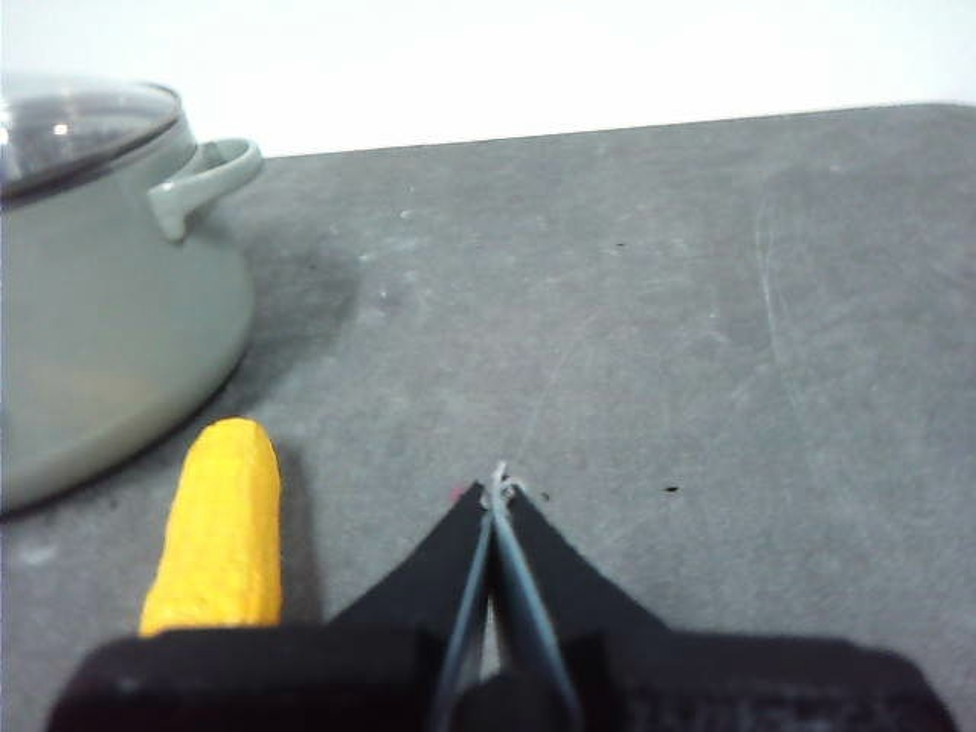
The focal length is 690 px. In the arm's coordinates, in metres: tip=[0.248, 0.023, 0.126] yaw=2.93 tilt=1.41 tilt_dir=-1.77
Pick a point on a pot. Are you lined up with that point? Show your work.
Pot: at (107, 304)
Where the gripper would land if it went straight down: below the image
Error right in the image ≈ -0.166 m
Error up in the image ≈ 0.159 m
Image right, in the arm's axes = (cos(yaw), sin(yaw)) = (cos(2.93), sin(2.93)) = (-0.978, 0.210)
Image up, in the arm's axes = (-sin(yaw), cos(yaw)) = (-0.210, -0.978)
Move = error right · image right + error up · image up = -0.166 · (-0.978, 0.210) + 0.159 · (-0.210, -0.978) = (0.129, -0.190) m
Target = tip + move = (0.248, 0.023) + (0.129, -0.190) = (0.377, -0.167) m
Length of the move = √(0.129² + (-0.190)²) = 0.230 m
Lined up (within 0.02 m)? 0.230 ≥ 0.02, so no
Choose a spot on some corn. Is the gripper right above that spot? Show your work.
Corn: at (224, 526)
Where the gripper would land if it went straight down: below the image
Error right in the image ≈ -0.105 m
Error up in the image ≈ 0.080 m
Image right, in the arm's axes = (cos(yaw), sin(yaw)) = (cos(2.93), sin(2.93)) = (-0.978, 0.210)
Image up, in the arm's axes = (-sin(yaw), cos(yaw)) = (-0.210, -0.978)
Move = error right · image right + error up · image up = -0.105 · (-0.978, 0.210) + 0.080 · (-0.210, -0.978) = (0.086, -0.100) m
Target = tip + move = (0.248, 0.023) + (0.086, -0.100) = (0.334, -0.077) m
Length of the move = √(0.086² + (-0.100)²) = 0.132 m
Lined up (within 0.02 m)? 0.132 ≥ 0.02, so no
